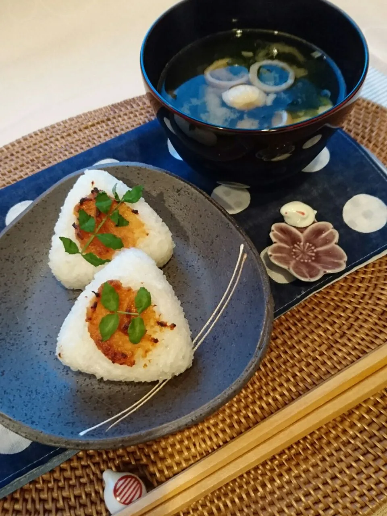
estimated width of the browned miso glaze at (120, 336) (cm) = 3.7
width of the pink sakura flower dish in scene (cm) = 3.9
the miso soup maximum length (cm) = 9.9
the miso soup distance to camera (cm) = 37.5
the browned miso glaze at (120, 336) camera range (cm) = 31.4
